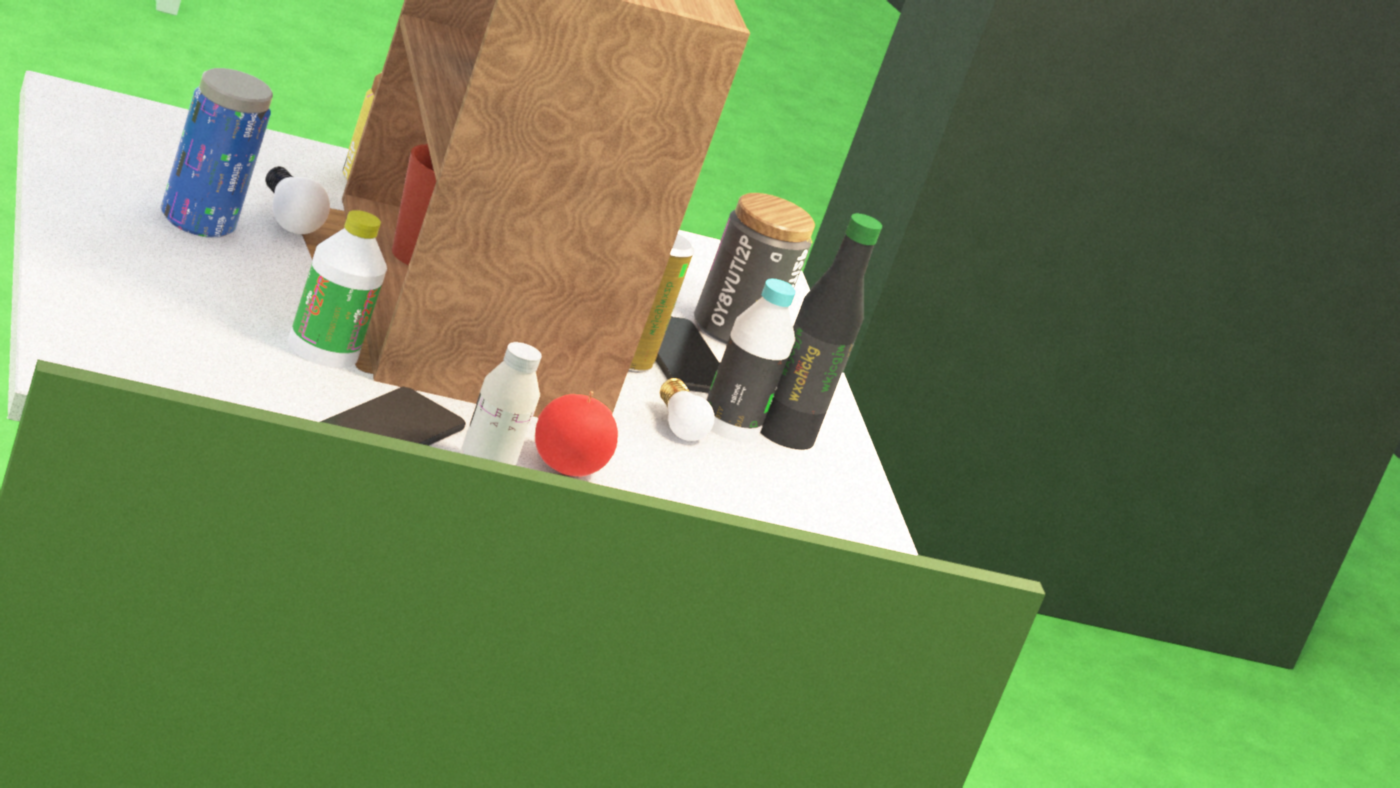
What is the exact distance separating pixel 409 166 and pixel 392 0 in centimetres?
345.4

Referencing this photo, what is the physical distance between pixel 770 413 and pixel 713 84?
1.259ft

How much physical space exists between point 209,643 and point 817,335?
2.366ft

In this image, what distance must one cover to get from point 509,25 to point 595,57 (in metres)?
0.082

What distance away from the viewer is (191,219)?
334.7cm

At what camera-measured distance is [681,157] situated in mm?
3153

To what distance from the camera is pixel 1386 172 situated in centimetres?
508.7

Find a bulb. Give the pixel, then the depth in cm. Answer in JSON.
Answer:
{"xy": [297, 201], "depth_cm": 340.5}

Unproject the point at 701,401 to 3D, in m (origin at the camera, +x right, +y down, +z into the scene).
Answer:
(0.001, 0.007, 3.300)

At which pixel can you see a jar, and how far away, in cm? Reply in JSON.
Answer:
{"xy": [752, 259], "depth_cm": 350.1}

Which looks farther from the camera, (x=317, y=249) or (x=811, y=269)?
(x=811, y=269)

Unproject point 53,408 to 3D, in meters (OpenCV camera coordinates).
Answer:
(-0.501, 0.011, 2.762)

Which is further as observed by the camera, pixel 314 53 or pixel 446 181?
pixel 314 53

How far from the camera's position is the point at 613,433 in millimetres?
3148

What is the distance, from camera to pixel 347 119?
20.330ft

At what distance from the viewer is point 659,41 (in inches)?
121.97

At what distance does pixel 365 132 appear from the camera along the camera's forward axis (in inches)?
138.22

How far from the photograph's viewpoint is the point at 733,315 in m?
3.526

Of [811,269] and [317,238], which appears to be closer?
[317,238]
